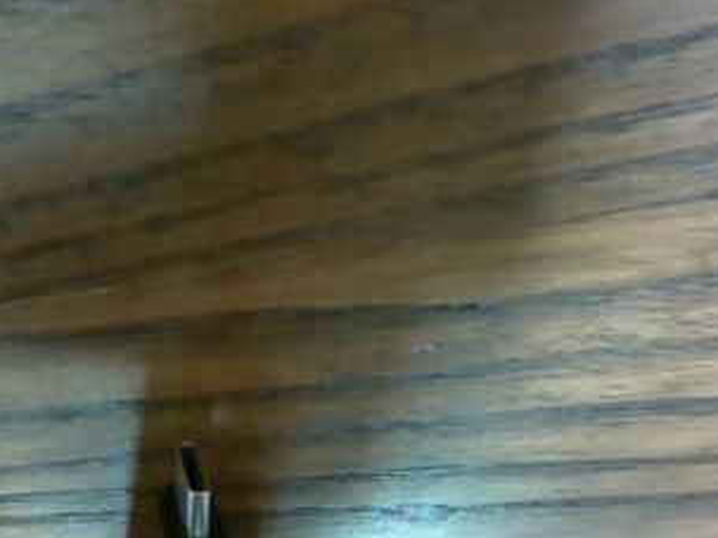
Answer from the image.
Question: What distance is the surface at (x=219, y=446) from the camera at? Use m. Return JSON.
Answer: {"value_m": 0.086}

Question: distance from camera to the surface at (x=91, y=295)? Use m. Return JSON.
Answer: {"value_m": 0.077}

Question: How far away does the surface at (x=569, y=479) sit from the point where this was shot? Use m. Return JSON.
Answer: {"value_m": 0.092}

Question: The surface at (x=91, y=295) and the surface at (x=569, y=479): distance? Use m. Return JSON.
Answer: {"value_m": 0.058}

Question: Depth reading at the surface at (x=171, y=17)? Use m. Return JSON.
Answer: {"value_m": 0.067}

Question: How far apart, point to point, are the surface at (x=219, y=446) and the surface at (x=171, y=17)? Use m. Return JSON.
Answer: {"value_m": 0.046}

